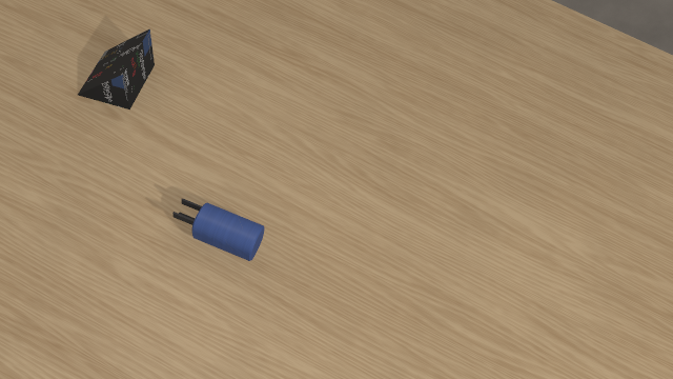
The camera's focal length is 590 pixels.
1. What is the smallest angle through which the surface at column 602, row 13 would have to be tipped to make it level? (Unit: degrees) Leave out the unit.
90
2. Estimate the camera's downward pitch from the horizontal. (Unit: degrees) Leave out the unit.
56
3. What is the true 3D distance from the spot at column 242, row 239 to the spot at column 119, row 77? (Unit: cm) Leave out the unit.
16.9
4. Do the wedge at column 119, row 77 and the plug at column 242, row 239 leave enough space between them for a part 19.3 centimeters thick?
No.
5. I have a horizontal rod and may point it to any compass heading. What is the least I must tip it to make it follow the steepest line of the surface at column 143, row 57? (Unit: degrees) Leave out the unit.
90
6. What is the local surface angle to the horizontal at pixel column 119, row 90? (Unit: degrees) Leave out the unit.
90
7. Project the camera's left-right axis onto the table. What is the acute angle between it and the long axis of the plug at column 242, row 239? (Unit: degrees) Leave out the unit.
20
